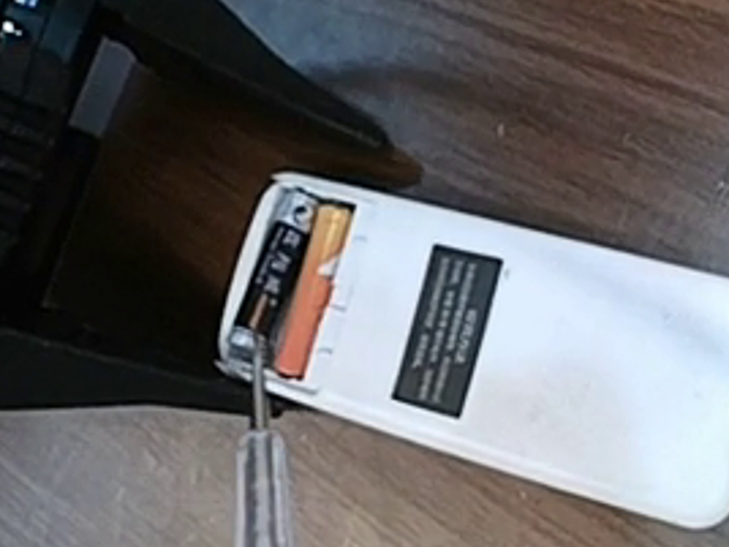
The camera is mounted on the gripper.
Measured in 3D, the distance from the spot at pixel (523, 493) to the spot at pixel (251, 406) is 0.07 m.
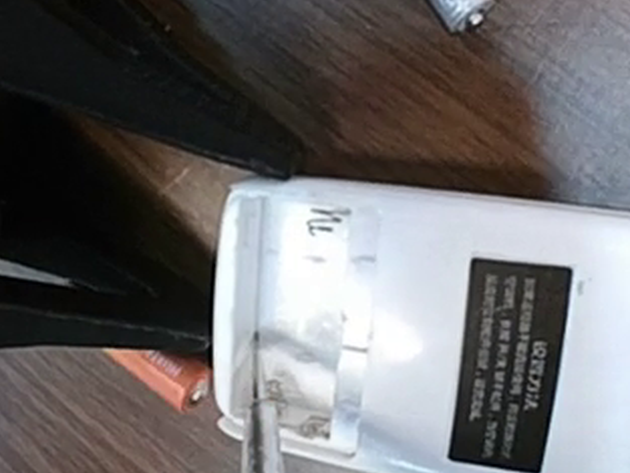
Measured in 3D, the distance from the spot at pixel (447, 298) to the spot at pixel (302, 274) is 0.03 m.
